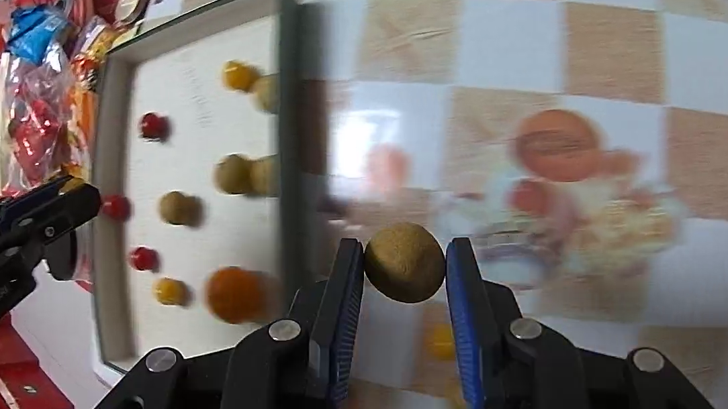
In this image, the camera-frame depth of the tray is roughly 32.2 centimeters.
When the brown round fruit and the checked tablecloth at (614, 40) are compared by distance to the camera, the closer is the brown round fruit.
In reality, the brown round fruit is 2.7 centimeters wide.
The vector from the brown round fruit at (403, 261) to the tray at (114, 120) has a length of 34.4 centimeters.
